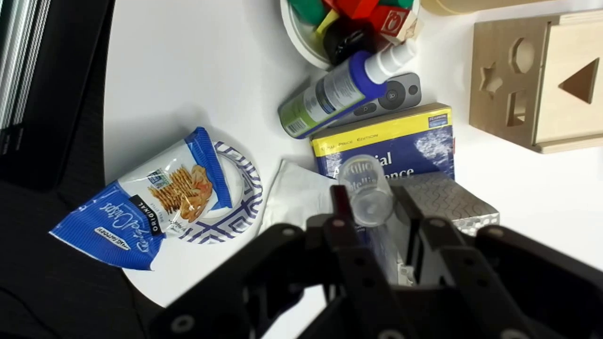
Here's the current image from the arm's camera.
Given the pretzel bag at (145, 207), is the bottle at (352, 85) left or right of it in the image?
Answer:
right
In terms of width, is the bottle smaller than 2 cm? Yes or no?
Answer:
no
In the image, to move the pretzel bag at (145, 207) to the bottle, is the direction down or up?
Answer:
up
